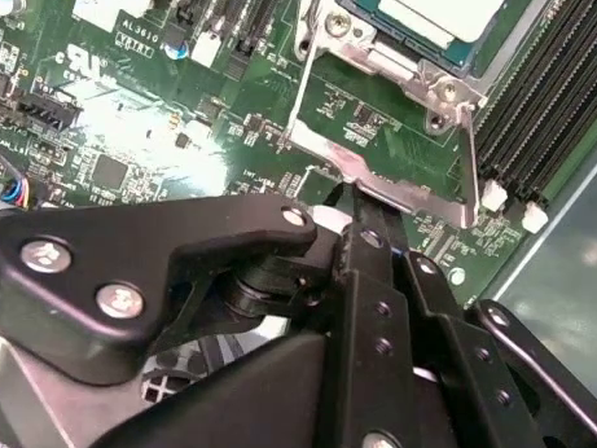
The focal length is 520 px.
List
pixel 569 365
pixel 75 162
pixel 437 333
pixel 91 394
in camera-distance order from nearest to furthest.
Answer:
1. pixel 91 394
2. pixel 437 333
3. pixel 569 365
4. pixel 75 162

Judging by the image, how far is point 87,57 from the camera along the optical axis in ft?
0.590

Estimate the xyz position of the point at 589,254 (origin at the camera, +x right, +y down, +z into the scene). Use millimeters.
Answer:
(107, 11, 181)

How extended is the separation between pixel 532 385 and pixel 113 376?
0.081 meters

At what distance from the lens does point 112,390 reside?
0.069m

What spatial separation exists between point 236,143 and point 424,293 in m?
0.105

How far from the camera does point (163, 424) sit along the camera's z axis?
61 millimetres

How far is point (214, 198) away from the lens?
10.4 cm

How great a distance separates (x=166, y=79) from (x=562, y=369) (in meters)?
0.152

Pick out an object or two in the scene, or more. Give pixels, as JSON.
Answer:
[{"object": "cpu cover", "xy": [347, 162]}]

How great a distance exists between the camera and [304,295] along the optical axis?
0.112 meters

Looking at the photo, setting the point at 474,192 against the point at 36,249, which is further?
the point at 474,192

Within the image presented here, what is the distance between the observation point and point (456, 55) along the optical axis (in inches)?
6.97

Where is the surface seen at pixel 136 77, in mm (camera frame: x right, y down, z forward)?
(-56, -51, 183)

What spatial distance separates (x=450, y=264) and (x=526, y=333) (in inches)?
4.14

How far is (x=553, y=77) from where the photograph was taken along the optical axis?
0.607ft

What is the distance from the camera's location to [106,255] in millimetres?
75

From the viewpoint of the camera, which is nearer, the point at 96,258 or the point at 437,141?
the point at 96,258
